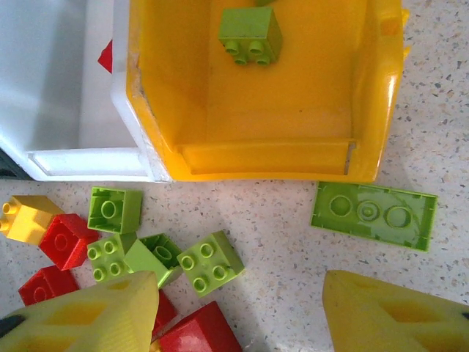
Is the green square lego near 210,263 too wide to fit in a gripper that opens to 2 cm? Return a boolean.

True

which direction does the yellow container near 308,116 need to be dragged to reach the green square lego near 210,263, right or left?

Left.

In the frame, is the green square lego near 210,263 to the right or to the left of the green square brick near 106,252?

Right.

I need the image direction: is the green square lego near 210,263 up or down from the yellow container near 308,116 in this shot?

Down.

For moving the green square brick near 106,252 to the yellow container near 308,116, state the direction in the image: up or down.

Up.

